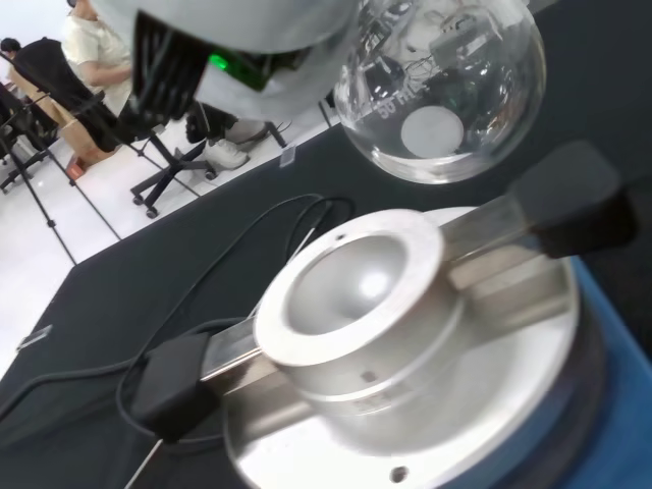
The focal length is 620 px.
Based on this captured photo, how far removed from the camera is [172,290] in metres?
0.608

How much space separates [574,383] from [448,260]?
0.174 ft

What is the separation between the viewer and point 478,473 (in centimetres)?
17.4

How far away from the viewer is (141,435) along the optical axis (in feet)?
1.462

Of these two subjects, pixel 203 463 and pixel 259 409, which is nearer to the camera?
pixel 259 409

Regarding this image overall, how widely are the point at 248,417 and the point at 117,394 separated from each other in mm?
292

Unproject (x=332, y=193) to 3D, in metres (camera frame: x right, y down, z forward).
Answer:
(0.004, -0.050, 0.587)

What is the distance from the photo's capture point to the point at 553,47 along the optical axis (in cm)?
57.5

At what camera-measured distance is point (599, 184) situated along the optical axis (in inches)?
7.45

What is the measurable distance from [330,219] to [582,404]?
0.369 m

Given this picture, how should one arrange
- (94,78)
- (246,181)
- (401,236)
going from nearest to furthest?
1. (401,236)
2. (246,181)
3. (94,78)

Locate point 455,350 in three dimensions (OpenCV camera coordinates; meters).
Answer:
(0.041, 0.035, 0.204)

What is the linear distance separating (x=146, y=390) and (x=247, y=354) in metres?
0.046

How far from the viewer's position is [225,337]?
24.5 cm

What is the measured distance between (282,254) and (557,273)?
0.356m

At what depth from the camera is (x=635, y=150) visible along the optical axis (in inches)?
15.66

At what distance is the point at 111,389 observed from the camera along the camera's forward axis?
519 millimetres

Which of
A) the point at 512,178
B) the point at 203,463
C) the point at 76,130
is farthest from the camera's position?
the point at 76,130

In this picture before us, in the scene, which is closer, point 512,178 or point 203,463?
point 203,463

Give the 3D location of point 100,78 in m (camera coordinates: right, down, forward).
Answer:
(-1.099, -0.803, 3.020)

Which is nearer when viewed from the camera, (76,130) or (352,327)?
(352,327)

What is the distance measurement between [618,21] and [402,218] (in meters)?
0.426

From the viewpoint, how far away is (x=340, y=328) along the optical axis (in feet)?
0.712
